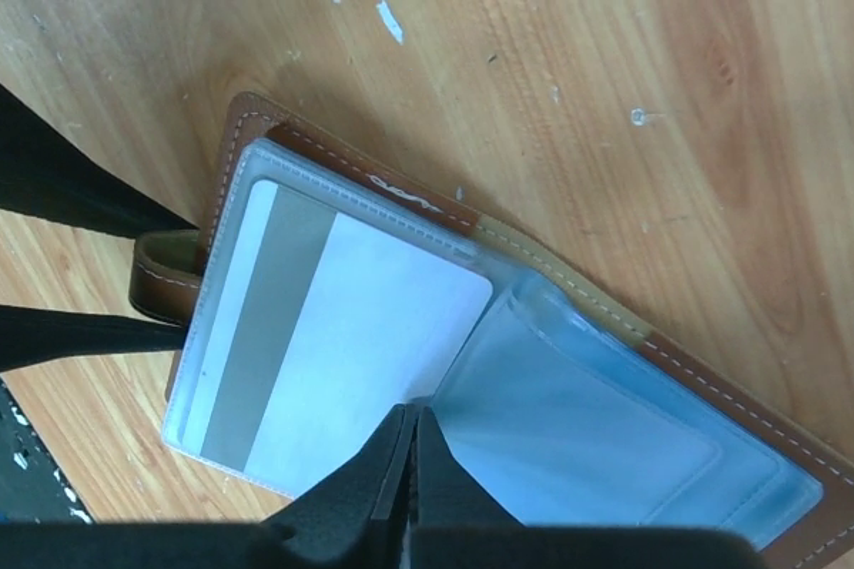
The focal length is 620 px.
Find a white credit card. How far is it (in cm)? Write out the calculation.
Location: (330, 328)
Edge pixels: (201, 304), (412, 399)
Apparent size = √((412 - 201)² + (399 - 304)²) = 231 px
Real size ≈ 5.4 cm
Distance = focal length · real size / apparent size = 620 · 5.4 / 231 = 14.5 cm
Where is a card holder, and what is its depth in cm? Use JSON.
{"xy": [851, 512], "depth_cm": 12.5}
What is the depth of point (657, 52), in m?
0.110
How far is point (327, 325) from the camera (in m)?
0.141
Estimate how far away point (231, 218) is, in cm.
13.2
